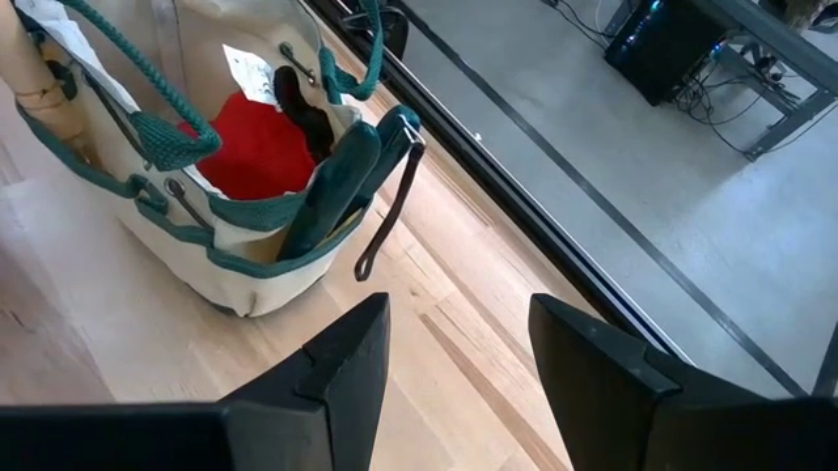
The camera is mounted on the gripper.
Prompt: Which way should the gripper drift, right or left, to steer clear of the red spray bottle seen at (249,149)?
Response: right

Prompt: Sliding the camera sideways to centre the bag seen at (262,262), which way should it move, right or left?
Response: left

